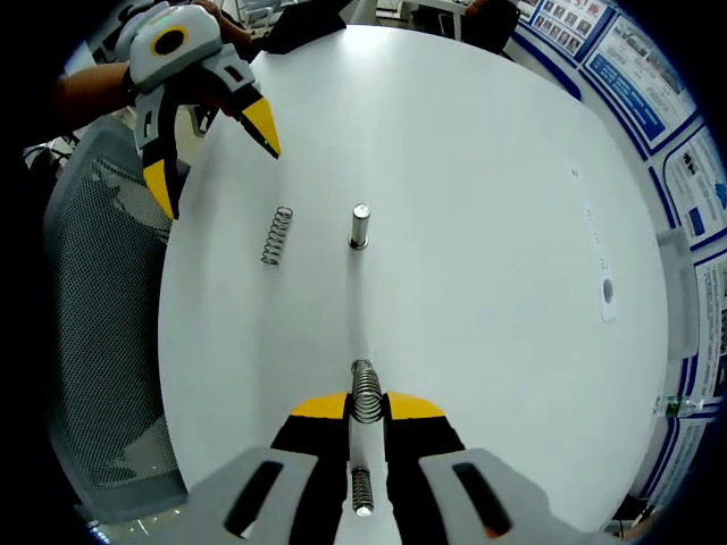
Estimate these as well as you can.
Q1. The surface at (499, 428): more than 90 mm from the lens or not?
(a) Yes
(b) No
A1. a

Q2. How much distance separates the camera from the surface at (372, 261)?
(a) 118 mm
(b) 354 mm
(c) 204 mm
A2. c

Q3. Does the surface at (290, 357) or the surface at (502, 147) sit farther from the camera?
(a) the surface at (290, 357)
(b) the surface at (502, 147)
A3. b

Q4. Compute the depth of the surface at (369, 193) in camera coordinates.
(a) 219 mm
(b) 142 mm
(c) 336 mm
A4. a

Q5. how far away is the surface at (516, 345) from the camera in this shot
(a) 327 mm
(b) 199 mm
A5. b

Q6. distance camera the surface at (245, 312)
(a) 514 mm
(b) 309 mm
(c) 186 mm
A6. c

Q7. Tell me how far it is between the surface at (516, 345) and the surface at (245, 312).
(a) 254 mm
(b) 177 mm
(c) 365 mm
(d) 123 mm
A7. a

